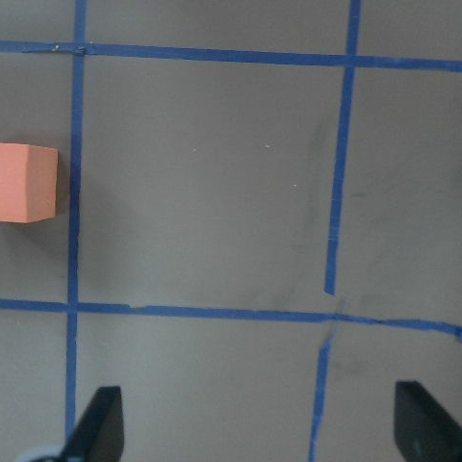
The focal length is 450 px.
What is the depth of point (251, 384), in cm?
43.8
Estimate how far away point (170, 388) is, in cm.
43.9
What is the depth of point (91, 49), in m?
0.40
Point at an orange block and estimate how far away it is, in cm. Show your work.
Position in the image: (5, 180)
Endpoints: (4, 220), (7, 143)
Apparent size = √((7 − 4)² + (220 − 143)²) = 77 px
Real size ≈ 6.0 cm
Depth = focal length × real size / apparent size = 450 × 6.0 / 77 = 35.1 cm
